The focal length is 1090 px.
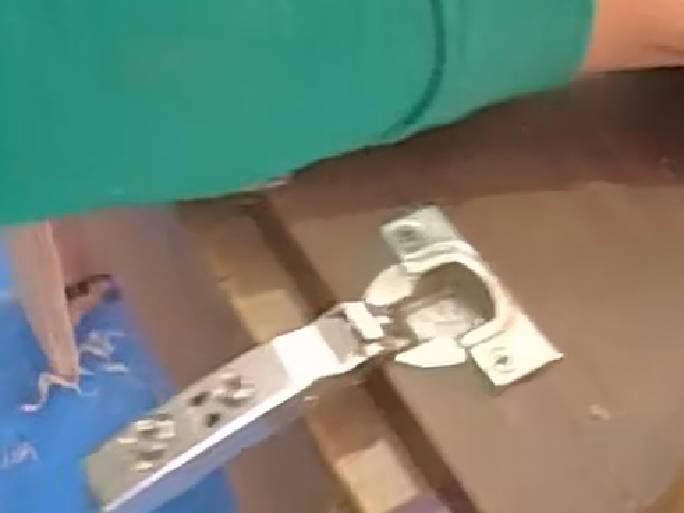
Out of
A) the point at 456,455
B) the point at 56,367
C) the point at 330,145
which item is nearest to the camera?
the point at 456,455

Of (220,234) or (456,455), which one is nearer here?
(456,455)

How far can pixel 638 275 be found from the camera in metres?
0.31

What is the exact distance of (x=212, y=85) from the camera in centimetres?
28.8

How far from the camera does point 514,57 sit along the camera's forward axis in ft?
0.96

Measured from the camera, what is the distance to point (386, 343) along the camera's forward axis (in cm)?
28.7

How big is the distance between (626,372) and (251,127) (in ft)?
0.40

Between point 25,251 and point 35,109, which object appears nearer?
point 35,109

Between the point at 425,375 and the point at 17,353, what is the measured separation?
81.9 cm

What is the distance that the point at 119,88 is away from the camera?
0.28m

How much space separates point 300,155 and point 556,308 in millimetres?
84

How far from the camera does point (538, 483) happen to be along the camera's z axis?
27.2 centimetres

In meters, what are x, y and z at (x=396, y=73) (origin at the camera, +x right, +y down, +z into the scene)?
(0.015, -0.049, 0.294)

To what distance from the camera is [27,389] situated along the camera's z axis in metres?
1.01

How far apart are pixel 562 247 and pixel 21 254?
0.80 metres

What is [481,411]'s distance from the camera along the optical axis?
0.28 meters

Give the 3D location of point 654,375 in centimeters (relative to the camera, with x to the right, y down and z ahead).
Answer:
(8.4, 3.2, 28.9)

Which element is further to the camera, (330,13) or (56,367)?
(56,367)

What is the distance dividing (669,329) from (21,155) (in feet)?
0.59

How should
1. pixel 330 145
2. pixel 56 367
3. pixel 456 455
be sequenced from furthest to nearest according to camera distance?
pixel 56 367 → pixel 330 145 → pixel 456 455

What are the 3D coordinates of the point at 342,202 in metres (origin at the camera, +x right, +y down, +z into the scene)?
(0.000, -0.016, 0.320)

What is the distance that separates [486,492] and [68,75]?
148mm

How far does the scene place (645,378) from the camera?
0.948 feet
